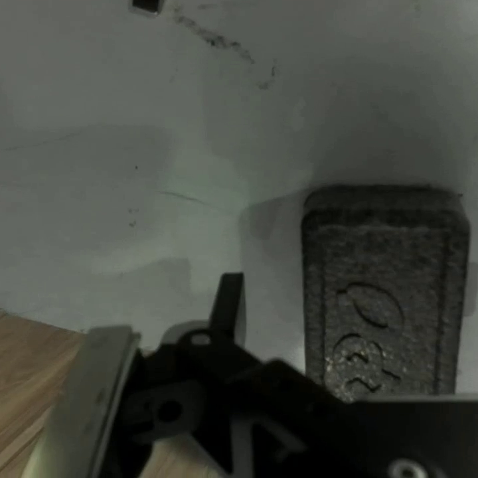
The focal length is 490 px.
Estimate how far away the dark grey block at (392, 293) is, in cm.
14.5
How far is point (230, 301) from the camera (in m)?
0.130
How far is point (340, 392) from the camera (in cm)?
15.8
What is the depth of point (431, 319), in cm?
14.5
